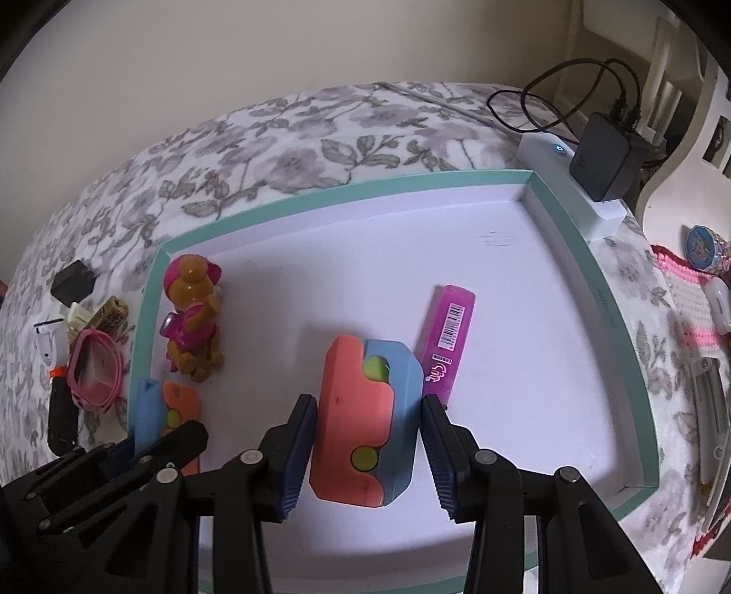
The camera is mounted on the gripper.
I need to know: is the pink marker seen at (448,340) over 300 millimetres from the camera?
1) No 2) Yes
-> 1
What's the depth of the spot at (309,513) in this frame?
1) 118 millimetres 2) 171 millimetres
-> 1
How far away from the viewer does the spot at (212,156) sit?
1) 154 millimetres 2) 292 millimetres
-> 2
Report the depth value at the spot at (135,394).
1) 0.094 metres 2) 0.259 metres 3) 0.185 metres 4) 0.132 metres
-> 4
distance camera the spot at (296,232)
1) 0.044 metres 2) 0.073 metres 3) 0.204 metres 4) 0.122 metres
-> 3
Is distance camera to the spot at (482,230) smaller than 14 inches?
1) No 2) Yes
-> 2
